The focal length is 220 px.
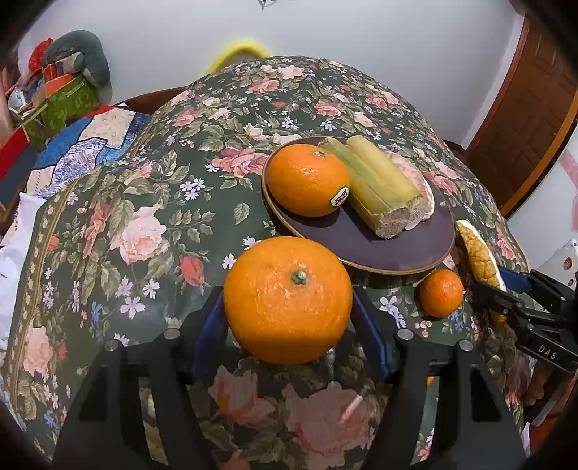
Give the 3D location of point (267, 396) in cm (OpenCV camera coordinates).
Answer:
(-1.2, 8.8, 9.6)

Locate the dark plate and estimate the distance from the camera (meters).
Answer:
(397, 253), 0.160 meters

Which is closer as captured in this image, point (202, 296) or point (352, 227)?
point (202, 296)

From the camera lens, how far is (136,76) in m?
0.85

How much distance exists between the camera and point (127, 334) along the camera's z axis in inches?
3.58

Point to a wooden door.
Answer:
[523, 119]

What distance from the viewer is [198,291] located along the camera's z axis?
0.403ft

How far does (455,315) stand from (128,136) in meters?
0.86

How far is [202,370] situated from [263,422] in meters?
0.06

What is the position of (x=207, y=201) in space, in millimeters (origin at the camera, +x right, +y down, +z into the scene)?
(-65, -25, 165)

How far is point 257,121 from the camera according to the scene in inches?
10.87

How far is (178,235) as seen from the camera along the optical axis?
140 millimetres

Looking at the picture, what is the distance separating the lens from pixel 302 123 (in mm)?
301

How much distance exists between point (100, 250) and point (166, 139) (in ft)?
0.81

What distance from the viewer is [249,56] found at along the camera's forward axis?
3.126 feet

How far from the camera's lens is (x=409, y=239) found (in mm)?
176

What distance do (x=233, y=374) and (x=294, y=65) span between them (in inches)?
21.38

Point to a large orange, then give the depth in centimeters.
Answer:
(287, 300), 8.7 centimeters

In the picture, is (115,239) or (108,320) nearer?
(108,320)

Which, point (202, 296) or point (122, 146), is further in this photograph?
point (122, 146)
